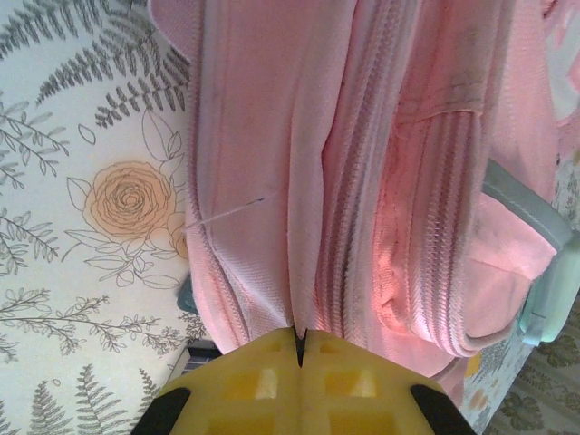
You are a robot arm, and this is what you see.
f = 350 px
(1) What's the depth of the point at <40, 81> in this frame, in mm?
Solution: 139
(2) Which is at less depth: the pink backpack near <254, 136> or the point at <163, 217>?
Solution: pink backpack near <254, 136>
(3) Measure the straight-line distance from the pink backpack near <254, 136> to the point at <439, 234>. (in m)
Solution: 0.088
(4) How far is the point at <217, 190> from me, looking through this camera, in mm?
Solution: 141
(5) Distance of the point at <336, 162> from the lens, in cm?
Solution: 12.7
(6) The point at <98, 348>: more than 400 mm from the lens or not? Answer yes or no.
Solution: no
